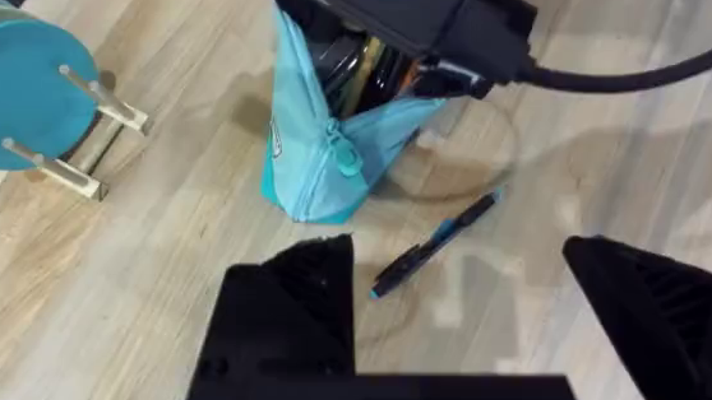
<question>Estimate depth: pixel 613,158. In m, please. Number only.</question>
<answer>0.413</answer>
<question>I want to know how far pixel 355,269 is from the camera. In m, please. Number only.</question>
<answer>0.383</answer>
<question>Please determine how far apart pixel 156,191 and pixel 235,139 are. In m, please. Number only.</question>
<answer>0.080</answer>
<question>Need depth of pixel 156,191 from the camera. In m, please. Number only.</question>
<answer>0.396</answer>
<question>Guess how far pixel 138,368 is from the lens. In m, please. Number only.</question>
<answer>0.361</answer>
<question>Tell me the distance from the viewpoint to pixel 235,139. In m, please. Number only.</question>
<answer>0.409</answer>
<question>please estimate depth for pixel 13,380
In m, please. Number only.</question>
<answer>0.356</answer>
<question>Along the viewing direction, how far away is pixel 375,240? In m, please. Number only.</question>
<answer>0.390</answer>
